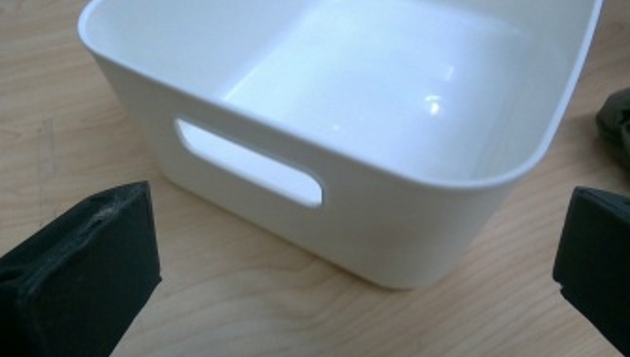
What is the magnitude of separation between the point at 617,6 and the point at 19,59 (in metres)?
0.504

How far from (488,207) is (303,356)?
106 millimetres

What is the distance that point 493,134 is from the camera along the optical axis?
10.33 inches

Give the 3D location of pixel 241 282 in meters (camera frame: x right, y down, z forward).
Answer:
(-0.037, 0.052, 0.203)

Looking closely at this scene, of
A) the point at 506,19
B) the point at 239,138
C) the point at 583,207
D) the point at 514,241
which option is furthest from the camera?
the point at 506,19

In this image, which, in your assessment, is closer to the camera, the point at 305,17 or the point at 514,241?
the point at 514,241

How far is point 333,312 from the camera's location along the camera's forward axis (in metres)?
0.193

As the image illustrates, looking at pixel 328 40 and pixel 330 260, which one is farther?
pixel 328 40

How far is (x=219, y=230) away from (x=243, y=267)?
27mm

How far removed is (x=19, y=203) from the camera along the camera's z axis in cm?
23.5

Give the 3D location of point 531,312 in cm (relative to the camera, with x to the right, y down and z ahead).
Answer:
(10.4, 6.5, 19.3)

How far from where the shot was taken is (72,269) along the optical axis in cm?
6.3

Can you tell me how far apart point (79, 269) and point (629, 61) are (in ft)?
1.256

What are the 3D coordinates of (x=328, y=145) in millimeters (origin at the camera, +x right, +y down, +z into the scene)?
(4, -10, 129)

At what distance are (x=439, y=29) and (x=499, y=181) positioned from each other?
25.5 centimetres

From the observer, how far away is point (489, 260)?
0.209 m

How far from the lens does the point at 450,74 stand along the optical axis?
299mm

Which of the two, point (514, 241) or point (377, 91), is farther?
point (377, 91)

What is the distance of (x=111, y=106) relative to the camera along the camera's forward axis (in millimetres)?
286

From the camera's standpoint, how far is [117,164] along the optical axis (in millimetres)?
252

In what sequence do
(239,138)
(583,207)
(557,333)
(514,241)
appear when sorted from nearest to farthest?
(583,207) → (239,138) → (557,333) → (514,241)

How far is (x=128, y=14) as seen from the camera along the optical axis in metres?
0.206

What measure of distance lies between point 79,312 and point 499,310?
0.606ft
